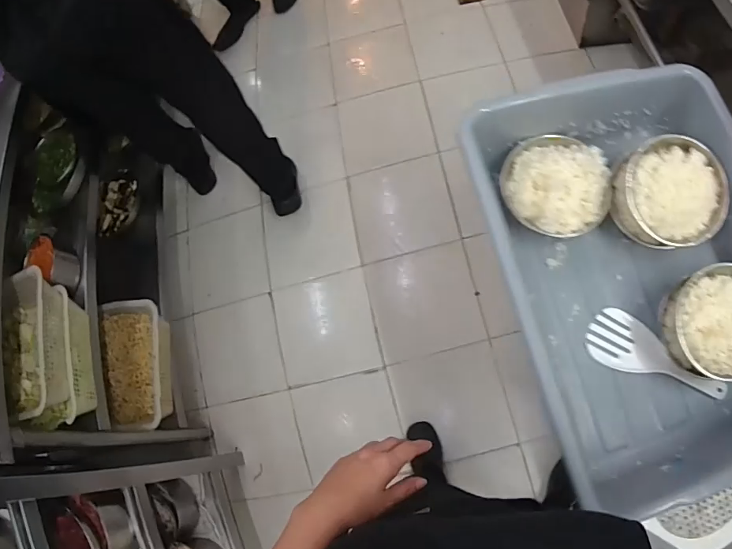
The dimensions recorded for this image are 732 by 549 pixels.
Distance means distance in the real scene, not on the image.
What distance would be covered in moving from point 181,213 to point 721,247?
1.550 metres

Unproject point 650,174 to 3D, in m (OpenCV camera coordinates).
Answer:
(0.408, -0.150, 0.610)

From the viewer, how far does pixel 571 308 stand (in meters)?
0.700

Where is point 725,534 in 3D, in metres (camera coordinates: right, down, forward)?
(0.657, 0.527, 0.648)

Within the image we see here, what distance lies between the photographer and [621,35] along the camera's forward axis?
1.299 meters

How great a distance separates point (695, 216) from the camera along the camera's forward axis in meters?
0.590

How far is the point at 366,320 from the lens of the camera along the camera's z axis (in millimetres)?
1364

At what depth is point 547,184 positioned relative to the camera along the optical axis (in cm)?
67.1

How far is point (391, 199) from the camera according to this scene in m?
1.420

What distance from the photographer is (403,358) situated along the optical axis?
52.00 inches

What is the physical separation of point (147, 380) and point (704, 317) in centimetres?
132.5

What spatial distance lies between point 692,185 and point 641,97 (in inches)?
6.82

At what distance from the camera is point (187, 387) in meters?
1.381

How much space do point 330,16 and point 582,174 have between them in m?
1.415

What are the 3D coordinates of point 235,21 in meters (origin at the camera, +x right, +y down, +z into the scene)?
(-0.580, -0.980, 1.710)

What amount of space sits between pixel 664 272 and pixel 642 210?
148mm

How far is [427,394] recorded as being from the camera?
50.40 inches
